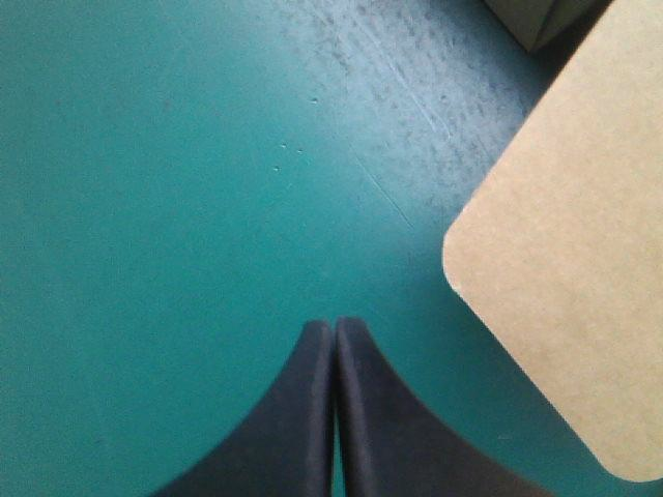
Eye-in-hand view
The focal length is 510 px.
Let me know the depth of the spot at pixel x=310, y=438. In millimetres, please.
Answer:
71 mm
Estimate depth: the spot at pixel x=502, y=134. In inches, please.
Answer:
9.9 in
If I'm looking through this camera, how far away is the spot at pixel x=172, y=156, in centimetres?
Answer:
30.0 cm
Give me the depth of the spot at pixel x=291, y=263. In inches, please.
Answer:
11.0 in
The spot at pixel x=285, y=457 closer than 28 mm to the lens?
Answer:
No
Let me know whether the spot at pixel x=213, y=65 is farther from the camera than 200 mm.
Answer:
Yes
